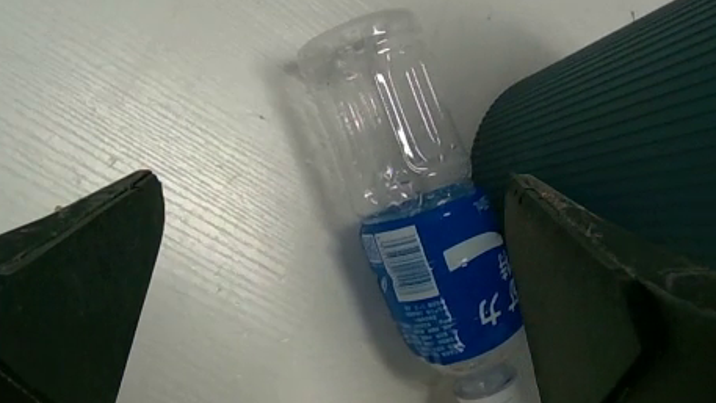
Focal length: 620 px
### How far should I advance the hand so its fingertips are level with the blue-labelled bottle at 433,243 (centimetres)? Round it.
The blue-labelled bottle at 433,243 is 5 cm ahead.

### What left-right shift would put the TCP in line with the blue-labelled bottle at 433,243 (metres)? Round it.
It comes to 0.04 m to the right.

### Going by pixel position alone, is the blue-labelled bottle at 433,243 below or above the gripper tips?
In the picture, the blue-labelled bottle at 433,243 is below the gripper tips.

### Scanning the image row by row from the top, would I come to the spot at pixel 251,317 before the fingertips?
No.

